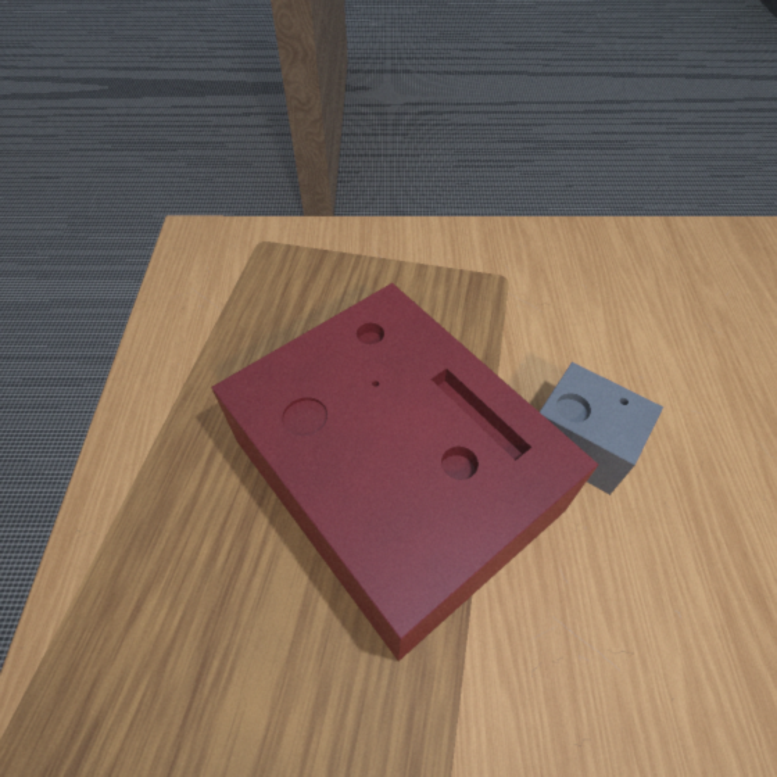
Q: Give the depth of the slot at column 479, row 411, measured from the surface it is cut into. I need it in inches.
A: 0.5 inches
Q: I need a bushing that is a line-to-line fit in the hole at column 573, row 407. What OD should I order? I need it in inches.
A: 0.8 inches
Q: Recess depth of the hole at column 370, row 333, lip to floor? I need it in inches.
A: 0.4 inches
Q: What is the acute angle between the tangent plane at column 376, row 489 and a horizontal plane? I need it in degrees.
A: 0°
